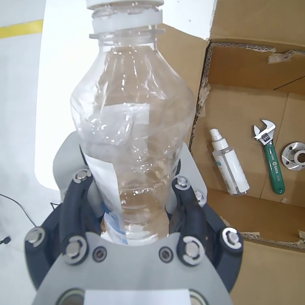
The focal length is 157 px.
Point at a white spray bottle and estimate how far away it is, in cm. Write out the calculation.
Position in the image: (230, 163)
Endpoints: (213, 128), (241, 194)
Apparent size = sqrt((241 - 213)**2 + (194 - 128)**2) = 72 px
Physical size ~ 13.6 cm
Distance from the camera = focal length * physical size / apparent size = 157 * 13.6 / 72 = 29.7 cm
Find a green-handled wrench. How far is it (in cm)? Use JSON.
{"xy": [270, 159], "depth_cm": 29.2}
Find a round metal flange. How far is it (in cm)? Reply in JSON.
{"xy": [297, 155], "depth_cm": 27.0}
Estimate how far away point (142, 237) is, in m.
0.11
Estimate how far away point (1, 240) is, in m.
1.36
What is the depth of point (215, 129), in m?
0.30
